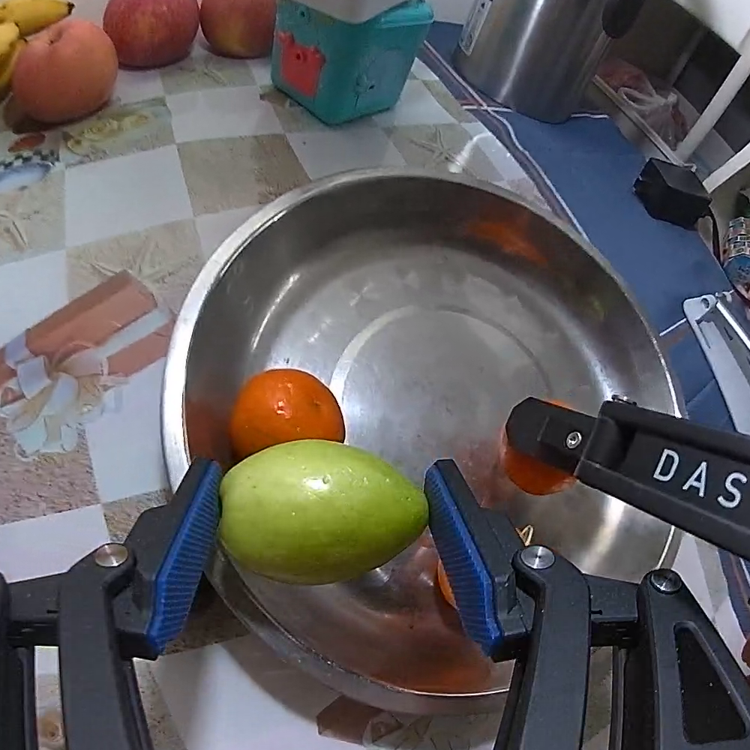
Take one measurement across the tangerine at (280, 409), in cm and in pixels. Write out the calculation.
Real size ≈ 3.6 cm
Opposite edges: (230, 418), (336, 400)
Size in pixels = √((336 − 230)² + (418 − 400)²) = 108 px
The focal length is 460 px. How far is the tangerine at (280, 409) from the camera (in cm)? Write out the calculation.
Depth = focal length × real size ÷ size in pixels = 460 × 3.6 ÷ 108 = 15.3 cm
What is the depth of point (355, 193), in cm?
20.3
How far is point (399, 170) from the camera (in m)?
0.209
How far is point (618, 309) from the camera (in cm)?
20.4
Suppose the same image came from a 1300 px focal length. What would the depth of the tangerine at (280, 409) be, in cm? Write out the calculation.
Depth = focal length × real size ÷ size in pixels = 1300 × 3.6 ÷ 108 = 43.3 cm
